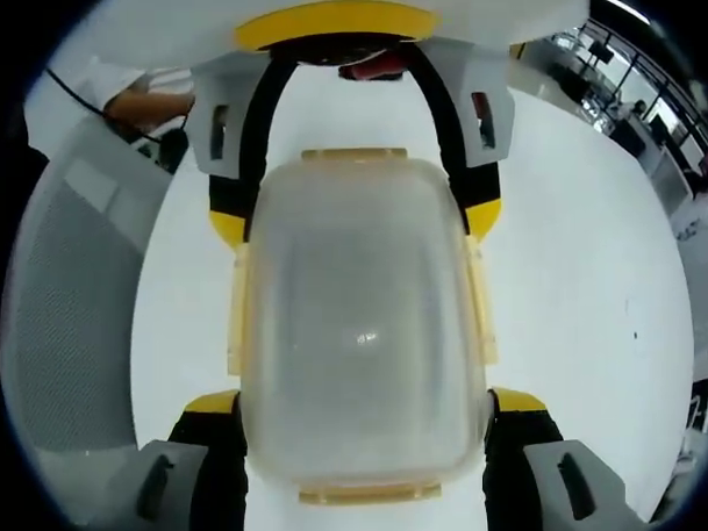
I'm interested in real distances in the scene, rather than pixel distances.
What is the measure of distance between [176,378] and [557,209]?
0.43 metres

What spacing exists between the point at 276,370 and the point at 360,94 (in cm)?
34.0

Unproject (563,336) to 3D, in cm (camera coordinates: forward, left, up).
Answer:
(16.0, -19.4, -6.4)

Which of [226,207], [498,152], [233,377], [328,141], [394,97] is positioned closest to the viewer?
[498,152]

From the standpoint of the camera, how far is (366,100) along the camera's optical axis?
0.28 metres

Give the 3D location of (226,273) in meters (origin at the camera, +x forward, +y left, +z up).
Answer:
(0.187, 0.107, -0.006)

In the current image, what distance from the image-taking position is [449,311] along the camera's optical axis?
0.483 ft

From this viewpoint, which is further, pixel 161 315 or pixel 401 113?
pixel 401 113

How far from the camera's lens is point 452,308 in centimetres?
14.8

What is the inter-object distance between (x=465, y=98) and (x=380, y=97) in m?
0.27

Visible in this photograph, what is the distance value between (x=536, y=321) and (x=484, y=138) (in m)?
0.17

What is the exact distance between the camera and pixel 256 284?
0.15 metres

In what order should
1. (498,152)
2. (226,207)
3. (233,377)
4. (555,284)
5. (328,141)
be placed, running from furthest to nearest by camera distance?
(328,141) → (555,284) → (233,377) → (226,207) → (498,152)

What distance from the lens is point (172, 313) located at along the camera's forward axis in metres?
0.17

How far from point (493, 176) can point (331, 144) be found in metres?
0.18

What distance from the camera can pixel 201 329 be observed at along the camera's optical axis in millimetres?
170

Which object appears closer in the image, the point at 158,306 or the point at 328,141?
the point at 158,306

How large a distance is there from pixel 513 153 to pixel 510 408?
299 mm

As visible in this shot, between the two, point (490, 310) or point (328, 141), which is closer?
point (490, 310)

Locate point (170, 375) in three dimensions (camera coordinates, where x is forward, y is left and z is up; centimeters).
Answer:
(15.4, 16.2, -9.3)

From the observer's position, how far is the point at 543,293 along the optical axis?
0.18m

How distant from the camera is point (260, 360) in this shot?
135 mm

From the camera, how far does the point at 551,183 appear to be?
229 millimetres
